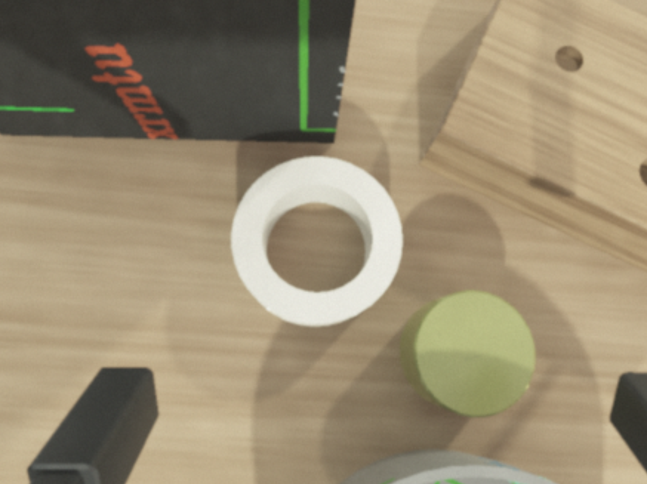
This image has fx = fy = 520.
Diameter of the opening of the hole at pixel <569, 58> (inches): 0.4 in
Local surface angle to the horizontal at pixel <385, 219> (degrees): 0°
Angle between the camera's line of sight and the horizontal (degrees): 78°
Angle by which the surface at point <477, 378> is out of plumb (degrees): 90°
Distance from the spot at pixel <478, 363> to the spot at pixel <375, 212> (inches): 2.0 in
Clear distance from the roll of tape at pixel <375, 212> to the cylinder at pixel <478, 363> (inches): 0.5 in
